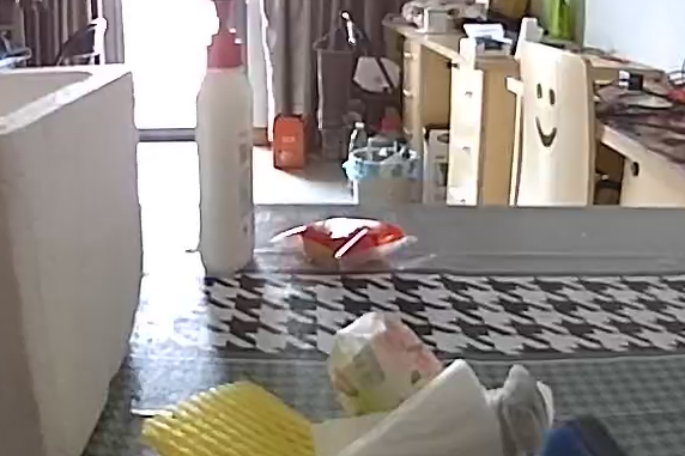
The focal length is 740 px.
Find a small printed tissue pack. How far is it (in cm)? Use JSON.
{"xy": [380, 358], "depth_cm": 29.9}
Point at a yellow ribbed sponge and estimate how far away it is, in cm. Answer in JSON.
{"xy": [230, 448], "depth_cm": 28.4}
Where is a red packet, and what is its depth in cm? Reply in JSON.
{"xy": [338, 238], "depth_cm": 55.0}
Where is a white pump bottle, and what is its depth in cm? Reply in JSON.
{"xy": [224, 160], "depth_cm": 51.4}
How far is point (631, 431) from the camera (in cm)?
32.7
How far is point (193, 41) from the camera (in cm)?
404.8
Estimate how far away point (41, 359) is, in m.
0.279
